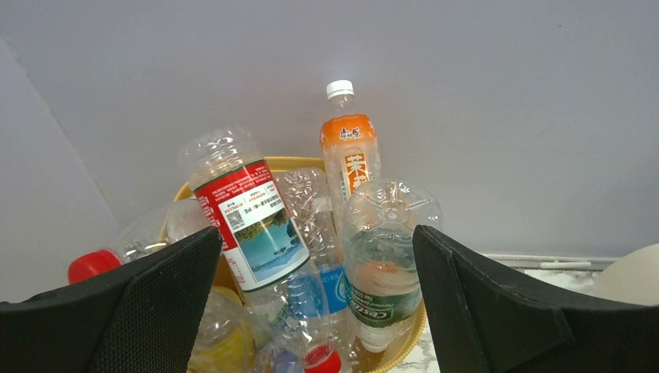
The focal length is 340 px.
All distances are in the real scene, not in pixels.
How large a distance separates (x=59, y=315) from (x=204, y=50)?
37.0 cm

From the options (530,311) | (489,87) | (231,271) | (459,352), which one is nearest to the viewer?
(530,311)

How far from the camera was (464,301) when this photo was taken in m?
0.097

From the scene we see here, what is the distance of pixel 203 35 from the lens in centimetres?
35.8

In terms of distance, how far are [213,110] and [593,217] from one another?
702 mm

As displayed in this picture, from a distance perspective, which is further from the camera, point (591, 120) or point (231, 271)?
point (591, 120)

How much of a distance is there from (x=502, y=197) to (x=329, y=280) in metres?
0.403

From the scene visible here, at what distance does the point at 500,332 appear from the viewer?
3.04 inches

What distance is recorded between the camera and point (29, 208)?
15.86 inches

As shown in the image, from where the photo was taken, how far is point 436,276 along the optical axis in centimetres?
12.1

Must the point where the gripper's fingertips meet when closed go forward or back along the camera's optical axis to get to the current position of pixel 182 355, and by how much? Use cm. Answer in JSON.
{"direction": "back", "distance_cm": 3.9}

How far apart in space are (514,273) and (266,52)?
0.354 meters

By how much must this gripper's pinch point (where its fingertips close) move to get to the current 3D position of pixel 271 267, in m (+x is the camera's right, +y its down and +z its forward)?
(-0.039, 0.039, 0.104)

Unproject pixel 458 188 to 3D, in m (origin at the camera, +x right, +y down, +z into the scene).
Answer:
(0.210, -0.004, 0.558)

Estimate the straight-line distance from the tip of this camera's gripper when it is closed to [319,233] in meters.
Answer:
0.199

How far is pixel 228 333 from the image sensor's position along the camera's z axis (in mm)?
296

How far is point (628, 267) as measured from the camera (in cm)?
54.6

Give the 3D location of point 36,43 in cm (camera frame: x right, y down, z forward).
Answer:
(-32.1, -16.0, 36.2)

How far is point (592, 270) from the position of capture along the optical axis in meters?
0.730

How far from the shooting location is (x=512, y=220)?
0.635 m

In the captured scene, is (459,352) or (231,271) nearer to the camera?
(459,352)

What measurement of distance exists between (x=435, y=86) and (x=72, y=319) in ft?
1.366

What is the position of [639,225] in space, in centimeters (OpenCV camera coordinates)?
(61.4, 7.0, 66.7)

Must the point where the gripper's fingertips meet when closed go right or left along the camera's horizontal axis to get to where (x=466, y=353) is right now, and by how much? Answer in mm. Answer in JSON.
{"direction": "right", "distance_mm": 46}

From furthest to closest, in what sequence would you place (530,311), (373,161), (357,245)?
(373,161)
(357,245)
(530,311)

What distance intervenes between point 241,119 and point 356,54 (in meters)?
0.170

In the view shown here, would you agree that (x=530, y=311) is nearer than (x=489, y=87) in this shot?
Yes
